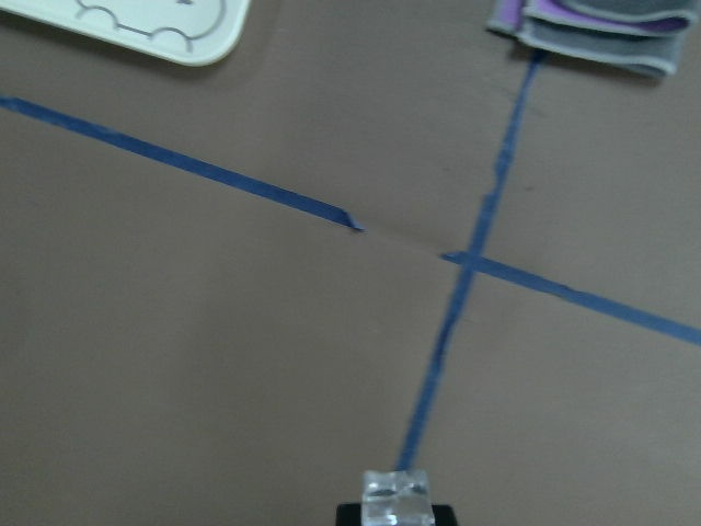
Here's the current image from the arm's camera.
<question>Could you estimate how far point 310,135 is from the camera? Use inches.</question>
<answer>13.5</answer>
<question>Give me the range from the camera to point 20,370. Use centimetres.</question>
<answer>34.9</answer>
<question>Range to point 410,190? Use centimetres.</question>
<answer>33.7</answer>
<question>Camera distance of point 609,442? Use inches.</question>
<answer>12.7</answer>
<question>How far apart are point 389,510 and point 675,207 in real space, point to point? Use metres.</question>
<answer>0.292</answer>
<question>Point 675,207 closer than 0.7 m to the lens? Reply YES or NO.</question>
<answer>YES.</answer>
